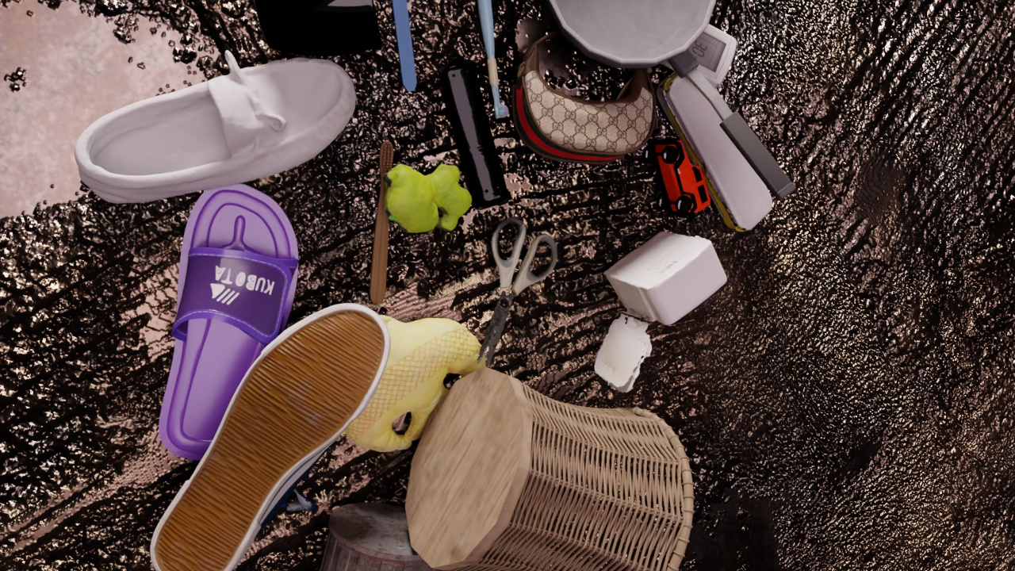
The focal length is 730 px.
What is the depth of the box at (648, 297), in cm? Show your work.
Edge pixels: (709, 241), (594, 370)
True size across the line of sight ≈ 19.3 cm
Apparent size = √((709 - 594)² + (370 - 241)²) = 173 px
Depth = focal length · true size / apparent size = 730 · 19.3 / 173 = 81.4 cm
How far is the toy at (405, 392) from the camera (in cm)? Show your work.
Edge pixels: (438, 318), (397, 450)
True size across the line of sight ≈ 14.4 cm
Apparent size = √((438 - 397)² + (450 - 318)²) = 138 px
Depth = focal length · true size / apparent size = 730 · 14.4 / 138 = 76.2 cm
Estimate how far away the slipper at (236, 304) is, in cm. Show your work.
Edge pixels: (235, 184), (200, 457)
True size across the line of sight ≈ 25.5 cm
Apparent size = √((235 - 200)² + (457 - 184)²) = 275 px
Depth = focal length · true size / apparent size = 730 · 25.5 / 275 = 67.7 cm
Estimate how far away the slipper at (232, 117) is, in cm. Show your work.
Edge pixels: (76, 163), (353, 83)
True size across the line of sight ≈ 25.4 cm
Apparent size = √((353 - 76)² + (163 - 83)²) = 288 px
Depth = focal length · true size / apparent size = 730 · 25.4 / 288 = 64.4 cm
